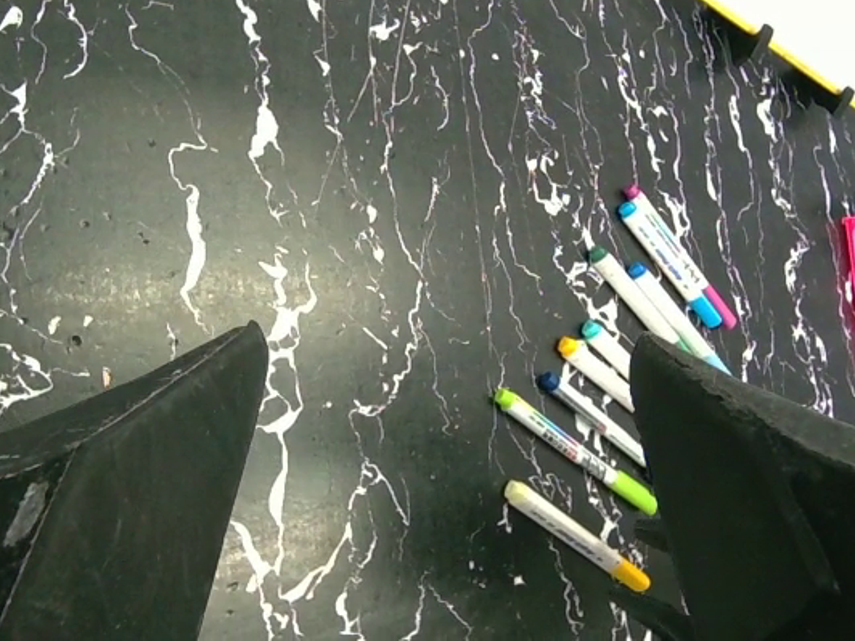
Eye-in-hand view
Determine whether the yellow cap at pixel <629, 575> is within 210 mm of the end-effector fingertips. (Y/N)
N
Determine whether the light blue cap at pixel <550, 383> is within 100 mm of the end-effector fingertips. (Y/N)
N
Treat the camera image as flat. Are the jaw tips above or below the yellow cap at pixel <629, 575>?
above
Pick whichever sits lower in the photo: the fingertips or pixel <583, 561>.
pixel <583, 561>
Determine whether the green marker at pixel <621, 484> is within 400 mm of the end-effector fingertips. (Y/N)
Y
